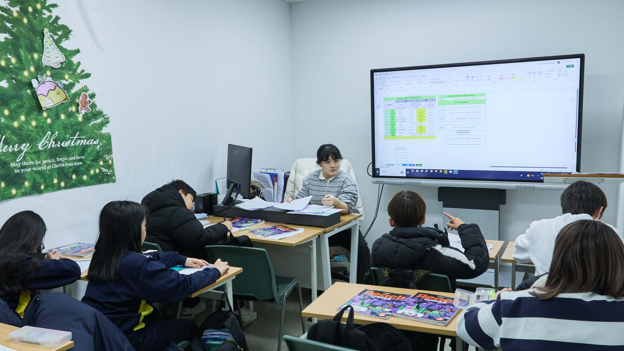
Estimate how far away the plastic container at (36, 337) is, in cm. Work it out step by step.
Edge pixels: (11, 332), (70, 340)
Actual size: about 22.5 cm
Apparent size = sqrt((70 - 11)^2 + (340 - 332)^2) = 60 px
Focal length: about 490 px
Depth = focal length * actual size / apparent size = 490 * 22.5 / 60 = 183.8 cm
